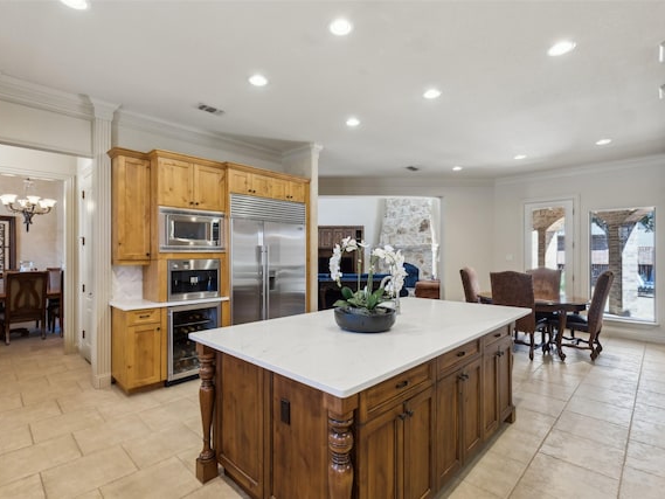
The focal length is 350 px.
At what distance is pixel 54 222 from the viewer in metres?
6.96

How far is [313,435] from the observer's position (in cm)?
146

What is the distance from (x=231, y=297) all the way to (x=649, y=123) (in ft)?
16.4

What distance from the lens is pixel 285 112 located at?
11.8ft

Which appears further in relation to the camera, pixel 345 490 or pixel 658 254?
pixel 658 254

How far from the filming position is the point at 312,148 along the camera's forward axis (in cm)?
470

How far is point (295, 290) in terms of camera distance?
4.46 metres

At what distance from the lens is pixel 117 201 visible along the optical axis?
11.1 feet

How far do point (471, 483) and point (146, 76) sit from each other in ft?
12.1

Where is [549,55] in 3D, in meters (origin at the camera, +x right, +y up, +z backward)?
(1.56, 1.39, -2.53)

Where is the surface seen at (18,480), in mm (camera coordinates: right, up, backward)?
(-1855, -1364, -2039)

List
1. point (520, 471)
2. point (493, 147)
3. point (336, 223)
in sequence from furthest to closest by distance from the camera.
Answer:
point (336, 223) → point (493, 147) → point (520, 471)

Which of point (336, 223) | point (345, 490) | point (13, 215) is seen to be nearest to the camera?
point (345, 490)

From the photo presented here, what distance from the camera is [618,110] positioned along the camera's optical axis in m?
3.55

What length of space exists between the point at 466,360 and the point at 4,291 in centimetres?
645

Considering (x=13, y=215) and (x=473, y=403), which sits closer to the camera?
(x=473, y=403)

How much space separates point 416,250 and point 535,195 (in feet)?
17.9

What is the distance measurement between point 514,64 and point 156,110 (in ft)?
10.8

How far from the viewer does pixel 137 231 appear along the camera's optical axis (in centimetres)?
350

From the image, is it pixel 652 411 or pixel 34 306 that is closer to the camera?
pixel 652 411

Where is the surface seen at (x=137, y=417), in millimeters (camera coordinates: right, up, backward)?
(-1590, -1370, -2827)

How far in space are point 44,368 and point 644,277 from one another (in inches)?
324

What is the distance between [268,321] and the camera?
2376mm
